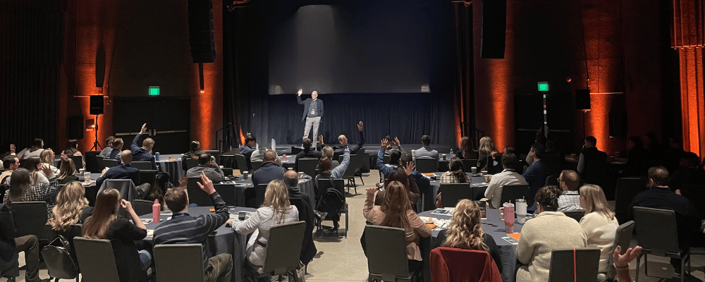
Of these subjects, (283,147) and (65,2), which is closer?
(65,2)

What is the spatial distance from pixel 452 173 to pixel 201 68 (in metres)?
10.2

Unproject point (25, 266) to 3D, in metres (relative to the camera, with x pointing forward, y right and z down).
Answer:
(6.45, -3.77, 1.44)

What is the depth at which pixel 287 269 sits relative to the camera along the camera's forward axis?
4.81 m

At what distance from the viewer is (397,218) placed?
4492mm

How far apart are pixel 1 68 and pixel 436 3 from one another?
11.4 m

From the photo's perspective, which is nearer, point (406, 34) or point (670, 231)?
point (670, 231)

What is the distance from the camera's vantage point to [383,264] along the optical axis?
4516mm

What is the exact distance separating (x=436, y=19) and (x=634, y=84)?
21.0 ft

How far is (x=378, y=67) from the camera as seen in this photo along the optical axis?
16.7 metres

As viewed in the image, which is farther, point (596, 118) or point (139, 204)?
point (596, 118)

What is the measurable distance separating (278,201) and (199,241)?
785 millimetres

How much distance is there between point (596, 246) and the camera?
423cm

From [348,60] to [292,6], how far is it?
235 cm

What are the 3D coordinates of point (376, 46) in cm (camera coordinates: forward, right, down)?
(1667, 72, -280)

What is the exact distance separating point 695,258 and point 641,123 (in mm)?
5843

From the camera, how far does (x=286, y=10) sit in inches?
664

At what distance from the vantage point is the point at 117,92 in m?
14.6

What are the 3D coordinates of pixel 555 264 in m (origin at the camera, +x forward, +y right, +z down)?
(3.73, 1.35, 0.82)

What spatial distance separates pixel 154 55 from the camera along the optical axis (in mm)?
15062

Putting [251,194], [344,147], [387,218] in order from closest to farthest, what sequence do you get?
1. [387,218]
2. [251,194]
3. [344,147]

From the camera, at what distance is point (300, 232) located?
471 cm

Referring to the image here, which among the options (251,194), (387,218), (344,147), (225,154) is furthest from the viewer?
(225,154)
